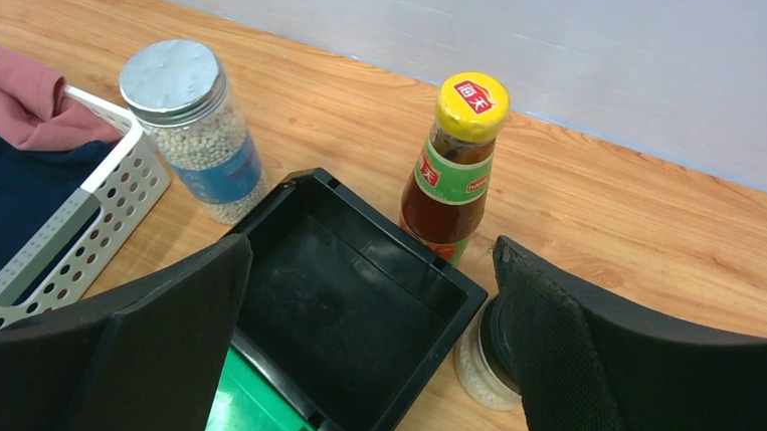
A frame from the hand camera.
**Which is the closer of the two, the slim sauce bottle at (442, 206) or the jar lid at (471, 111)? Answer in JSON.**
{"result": "jar lid"}

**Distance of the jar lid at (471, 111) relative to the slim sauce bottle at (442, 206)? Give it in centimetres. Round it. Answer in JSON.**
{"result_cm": 7}

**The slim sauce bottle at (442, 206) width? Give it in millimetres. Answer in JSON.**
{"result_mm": 37}

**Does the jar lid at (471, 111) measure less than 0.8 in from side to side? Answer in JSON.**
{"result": false}

